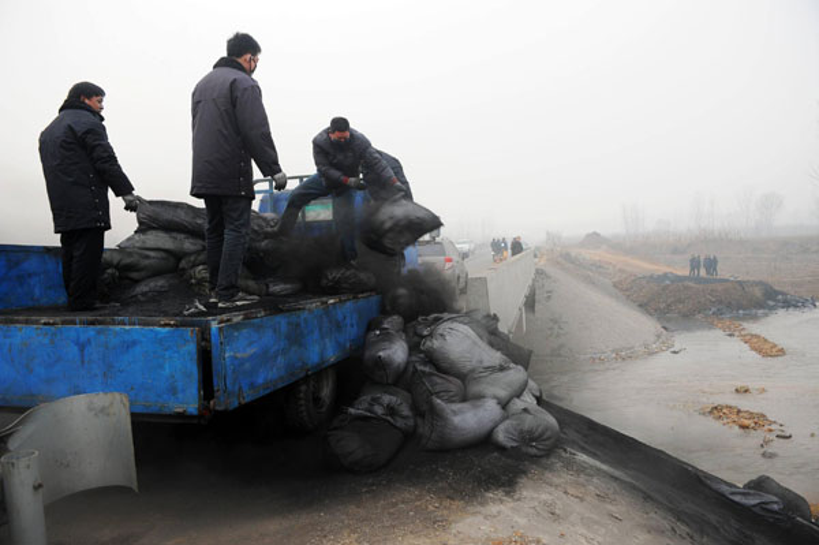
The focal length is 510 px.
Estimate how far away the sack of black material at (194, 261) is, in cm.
382.2
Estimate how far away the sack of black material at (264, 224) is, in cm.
432.8
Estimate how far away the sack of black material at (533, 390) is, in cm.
408.6
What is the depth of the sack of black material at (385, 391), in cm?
350.8
